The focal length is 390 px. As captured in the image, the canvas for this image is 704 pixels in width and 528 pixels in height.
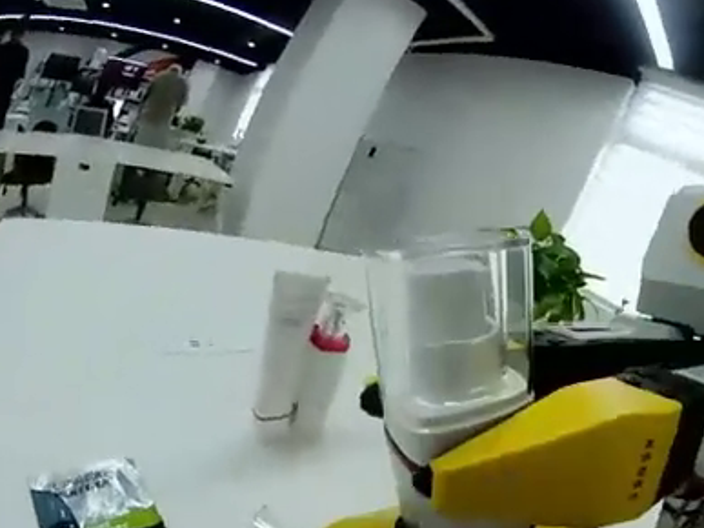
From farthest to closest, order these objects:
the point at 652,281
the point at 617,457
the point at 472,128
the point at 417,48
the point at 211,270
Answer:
the point at 417,48 > the point at 472,128 > the point at 211,270 > the point at 652,281 > the point at 617,457

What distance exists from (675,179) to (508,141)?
1269 millimetres

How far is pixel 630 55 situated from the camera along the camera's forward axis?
197.3cm

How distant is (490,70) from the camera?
2882 mm

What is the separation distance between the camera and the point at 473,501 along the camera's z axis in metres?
0.054

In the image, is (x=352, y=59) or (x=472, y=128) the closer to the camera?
(x=352, y=59)

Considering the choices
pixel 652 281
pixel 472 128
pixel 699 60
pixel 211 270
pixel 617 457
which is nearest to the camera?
pixel 617 457

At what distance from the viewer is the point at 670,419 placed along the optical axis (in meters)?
0.046

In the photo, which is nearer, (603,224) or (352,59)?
(603,224)

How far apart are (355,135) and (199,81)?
13.691 ft

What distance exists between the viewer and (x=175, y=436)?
1.095 ft

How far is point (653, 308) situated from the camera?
0.121 m

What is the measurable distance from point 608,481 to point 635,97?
2.884 m

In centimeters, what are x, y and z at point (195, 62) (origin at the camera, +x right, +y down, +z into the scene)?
(-276.1, -331.8, 532.9)

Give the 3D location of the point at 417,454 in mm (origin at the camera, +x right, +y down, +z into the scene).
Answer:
(11, 36, 66)

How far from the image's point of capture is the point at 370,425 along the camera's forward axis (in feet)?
1.486

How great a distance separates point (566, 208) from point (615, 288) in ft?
2.083

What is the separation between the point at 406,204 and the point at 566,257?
2400 mm

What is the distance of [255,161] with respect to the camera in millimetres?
2748

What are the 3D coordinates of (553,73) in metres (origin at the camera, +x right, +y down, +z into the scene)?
(1.414, -1.567, 2.437)

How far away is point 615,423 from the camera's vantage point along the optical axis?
0.048m

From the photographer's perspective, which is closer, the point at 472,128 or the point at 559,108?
the point at 559,108
